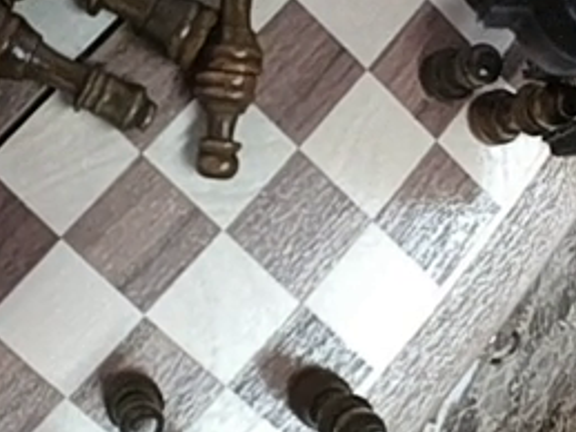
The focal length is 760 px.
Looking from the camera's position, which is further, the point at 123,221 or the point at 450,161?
the point at 450,161

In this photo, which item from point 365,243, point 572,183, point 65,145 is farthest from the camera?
point 572,183

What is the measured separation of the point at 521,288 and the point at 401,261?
0.141 ft

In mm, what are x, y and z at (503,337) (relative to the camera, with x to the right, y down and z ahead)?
(75, 43, 257)

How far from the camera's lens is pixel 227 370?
205 millimetres

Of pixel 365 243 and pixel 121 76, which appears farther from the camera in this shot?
pixel 365 243

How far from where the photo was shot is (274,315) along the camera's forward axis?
0.684ft

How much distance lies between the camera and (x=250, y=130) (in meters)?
0.205

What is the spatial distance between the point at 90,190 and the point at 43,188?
0.012m

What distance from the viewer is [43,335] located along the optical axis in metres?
0.191

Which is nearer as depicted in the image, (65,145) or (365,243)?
(65,145)

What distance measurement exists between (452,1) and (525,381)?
0.134m

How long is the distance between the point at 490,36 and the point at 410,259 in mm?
72

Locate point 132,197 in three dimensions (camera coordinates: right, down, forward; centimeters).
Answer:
(-4.0, -0.5, 19.7)

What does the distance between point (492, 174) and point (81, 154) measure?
121 mm

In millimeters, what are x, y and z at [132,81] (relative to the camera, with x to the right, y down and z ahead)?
(-41, -35, 195)

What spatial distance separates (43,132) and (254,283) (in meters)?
0.069

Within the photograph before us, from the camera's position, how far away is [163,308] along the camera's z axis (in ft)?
0.655

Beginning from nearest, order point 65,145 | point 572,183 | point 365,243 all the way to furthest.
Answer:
point 65,145 < point 365,243 < point 572,183

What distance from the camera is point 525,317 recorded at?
26.0 cm

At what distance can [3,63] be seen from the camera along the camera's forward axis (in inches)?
6.81

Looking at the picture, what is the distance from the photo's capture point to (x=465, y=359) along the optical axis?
0.226 m

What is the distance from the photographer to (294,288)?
8.27 inches
